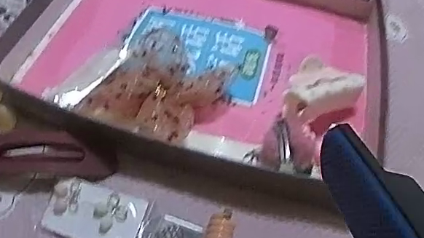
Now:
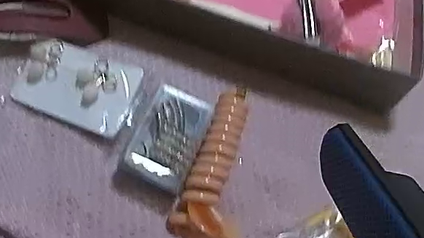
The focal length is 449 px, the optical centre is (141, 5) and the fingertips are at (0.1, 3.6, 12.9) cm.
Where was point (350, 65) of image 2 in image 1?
[318, 183]
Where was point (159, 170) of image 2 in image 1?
out of view
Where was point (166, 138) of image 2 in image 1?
out of view
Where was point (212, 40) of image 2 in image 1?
[204, 169]
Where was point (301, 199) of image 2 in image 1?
out of view
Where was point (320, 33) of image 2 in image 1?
[293, 157]
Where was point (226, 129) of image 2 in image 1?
out of view
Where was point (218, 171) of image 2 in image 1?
out of view
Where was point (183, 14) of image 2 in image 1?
[178, 153]
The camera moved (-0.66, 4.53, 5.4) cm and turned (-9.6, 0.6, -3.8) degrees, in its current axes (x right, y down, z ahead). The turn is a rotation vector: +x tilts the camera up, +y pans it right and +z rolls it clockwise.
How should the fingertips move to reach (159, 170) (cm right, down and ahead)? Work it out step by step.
In image 1: out of view, so can't triangulate
Depth: about 19.6 cm
Right of the camera: about 0.8 cm
Down from the camera: about 7.6 cm
From the fingertips = (right, down, depth) - fingertips = (0.8, 7.6, 19.6) - (0.1, 3.6, 12.9) = (0.7, 4.0, 6.7) cm
Would closing now pinch that exact spot? no
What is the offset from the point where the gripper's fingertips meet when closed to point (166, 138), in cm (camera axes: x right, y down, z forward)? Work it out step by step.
In image 1: out of view, so can't triangulate
Depth: about 20.3 cm
Right of the camera: about 1.2 cm
Down from the camera: about 6.3 cm
From the fingertips = (right, down, depth) - fingertips = (1.2, 6.3, 20.3) - (0.1, 3.6, 12.9) = (1.1, 2.7, 7.4) cm
Would closing now pinch that exact spot? no
